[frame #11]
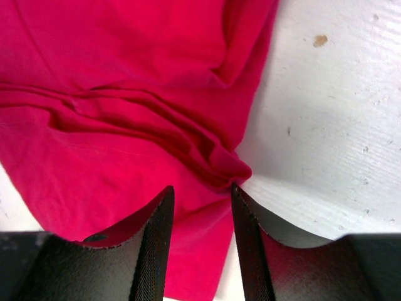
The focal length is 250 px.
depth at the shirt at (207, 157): 5.9 in.
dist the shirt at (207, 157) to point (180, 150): 0.7 in.
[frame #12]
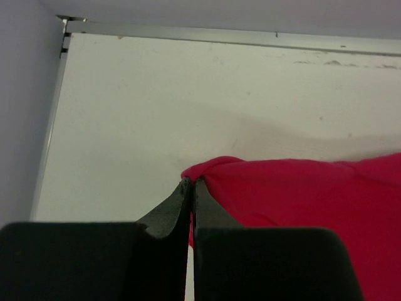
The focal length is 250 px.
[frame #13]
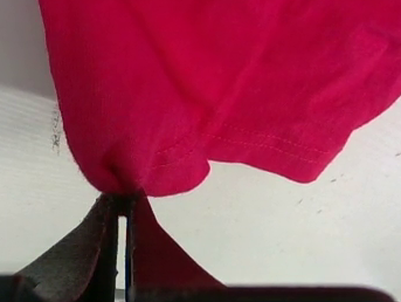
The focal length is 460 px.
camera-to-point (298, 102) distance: 7.0 in.
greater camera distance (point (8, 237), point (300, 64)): Point (8, 237).
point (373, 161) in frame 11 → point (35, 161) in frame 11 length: 9.3 in.
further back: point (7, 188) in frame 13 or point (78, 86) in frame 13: Point (7, 188) in frame 13.
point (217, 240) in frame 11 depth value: 7.6 in.
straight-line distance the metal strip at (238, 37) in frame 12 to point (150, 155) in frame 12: 8.8 in.
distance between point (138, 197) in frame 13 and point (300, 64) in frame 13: 3.1 in.
